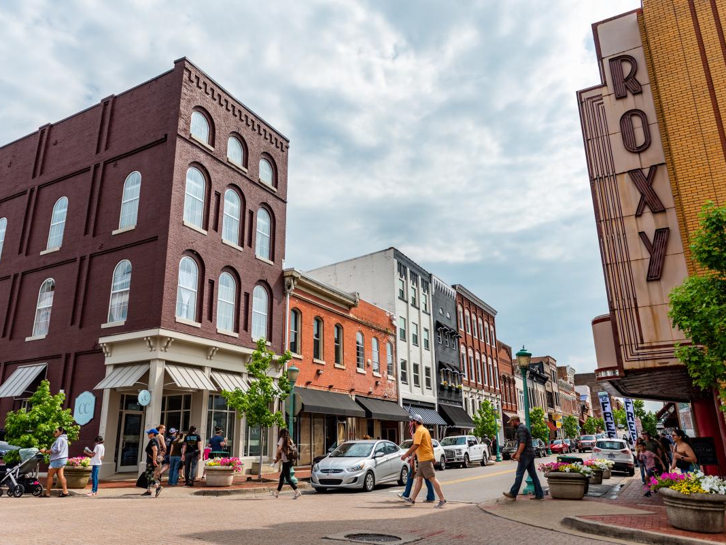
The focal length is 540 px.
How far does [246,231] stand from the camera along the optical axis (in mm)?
24301

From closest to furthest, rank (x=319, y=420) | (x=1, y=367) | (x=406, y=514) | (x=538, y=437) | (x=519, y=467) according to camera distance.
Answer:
(x=406, y=514)
(x=519, y=467)
(x=1, y=367)
(x=319, y=420)
(x=538, y=437)

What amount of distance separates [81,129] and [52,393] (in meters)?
11.9

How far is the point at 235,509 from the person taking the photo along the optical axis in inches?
438

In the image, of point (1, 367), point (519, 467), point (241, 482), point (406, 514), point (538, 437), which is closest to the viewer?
point (406, 514)

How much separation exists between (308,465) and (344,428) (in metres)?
3.81

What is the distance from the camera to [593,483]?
56.9 feet

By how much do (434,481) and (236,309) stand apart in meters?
13.7

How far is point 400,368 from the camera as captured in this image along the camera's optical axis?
3601cm

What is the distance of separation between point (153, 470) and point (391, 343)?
2245 centimetres

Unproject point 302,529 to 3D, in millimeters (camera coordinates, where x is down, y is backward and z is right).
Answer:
(3987, -8440, -948)

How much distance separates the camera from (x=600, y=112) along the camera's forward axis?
51.4 ft

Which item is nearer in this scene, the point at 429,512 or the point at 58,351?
the point at 429,512

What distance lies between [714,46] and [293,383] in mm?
15662

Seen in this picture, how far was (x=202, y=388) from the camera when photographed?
1947 centimetres

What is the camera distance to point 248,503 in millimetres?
12415

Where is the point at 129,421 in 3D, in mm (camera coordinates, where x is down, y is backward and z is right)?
(5533, -20126, -8680)

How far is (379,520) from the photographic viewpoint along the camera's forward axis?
959cm

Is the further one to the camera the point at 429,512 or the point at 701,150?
the point at 701,150

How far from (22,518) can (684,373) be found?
575 inches

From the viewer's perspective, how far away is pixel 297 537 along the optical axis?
7667 mm

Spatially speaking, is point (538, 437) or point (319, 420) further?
point (538, 437)

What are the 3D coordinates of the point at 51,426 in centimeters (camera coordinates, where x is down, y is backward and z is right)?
(442, -1551, -893)
